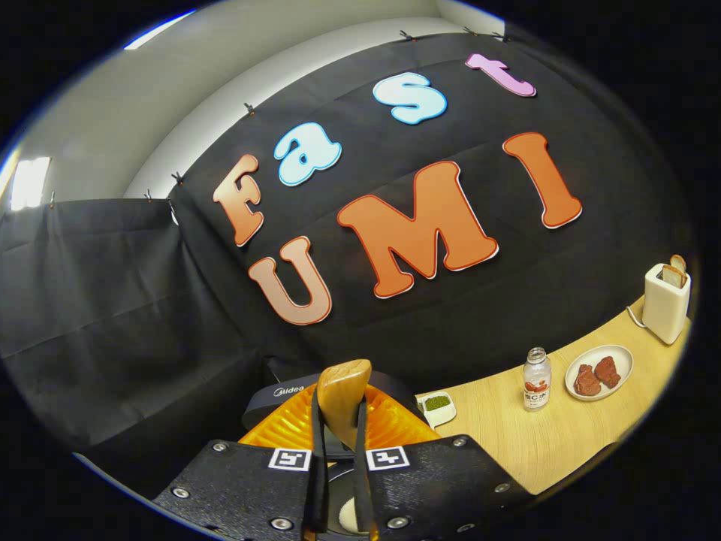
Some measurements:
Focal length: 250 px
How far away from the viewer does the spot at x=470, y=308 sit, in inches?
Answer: 23.4in
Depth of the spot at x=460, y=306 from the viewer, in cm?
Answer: 60.1cm
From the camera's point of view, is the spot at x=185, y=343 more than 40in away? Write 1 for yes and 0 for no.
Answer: 0
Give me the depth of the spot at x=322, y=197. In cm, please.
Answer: 66.6cm
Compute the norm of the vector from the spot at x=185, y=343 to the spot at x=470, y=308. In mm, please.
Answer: 927mm
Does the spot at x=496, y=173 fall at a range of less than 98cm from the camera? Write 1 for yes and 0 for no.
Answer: 1
